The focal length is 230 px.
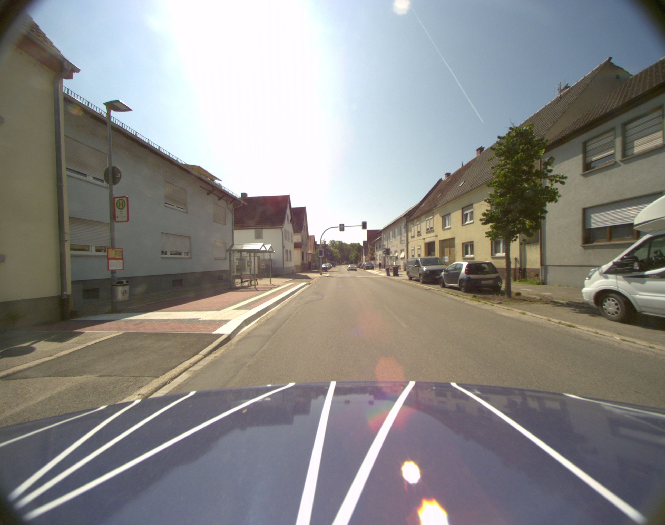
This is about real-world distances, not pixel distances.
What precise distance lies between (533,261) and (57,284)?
64.0ft

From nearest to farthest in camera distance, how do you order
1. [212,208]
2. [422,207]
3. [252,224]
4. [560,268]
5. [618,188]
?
[618,188], [560,268], [212,208], [252,224], [422,207]

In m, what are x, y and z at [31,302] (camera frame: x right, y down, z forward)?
(-7.10, 0.87, 5.48)

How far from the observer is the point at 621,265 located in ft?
17.2

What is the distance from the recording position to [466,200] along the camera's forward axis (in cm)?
1936

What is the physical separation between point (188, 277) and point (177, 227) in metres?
2.99

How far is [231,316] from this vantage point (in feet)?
22.7

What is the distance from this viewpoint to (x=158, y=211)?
11.8m

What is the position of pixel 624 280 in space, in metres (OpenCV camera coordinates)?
(6.43, 0.34, 5.17)

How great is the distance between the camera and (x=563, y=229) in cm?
1122

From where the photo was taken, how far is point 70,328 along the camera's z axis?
19.2ft

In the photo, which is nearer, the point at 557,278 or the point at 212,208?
the point at 557,278

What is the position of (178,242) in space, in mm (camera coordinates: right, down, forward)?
(-8813, -1259, 13243)

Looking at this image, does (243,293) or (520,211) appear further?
(243,293)

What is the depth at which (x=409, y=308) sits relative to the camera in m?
8.55

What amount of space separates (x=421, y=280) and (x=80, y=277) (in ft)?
55.4

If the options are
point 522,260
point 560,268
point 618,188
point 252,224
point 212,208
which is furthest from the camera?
point 252,224

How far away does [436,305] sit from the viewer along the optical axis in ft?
29.5

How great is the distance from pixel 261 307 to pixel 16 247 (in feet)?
19.0

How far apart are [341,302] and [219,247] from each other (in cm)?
1231

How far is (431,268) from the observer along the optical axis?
15809mm

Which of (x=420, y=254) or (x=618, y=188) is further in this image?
(x=420, y=254)

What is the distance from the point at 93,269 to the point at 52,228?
3.47 meters
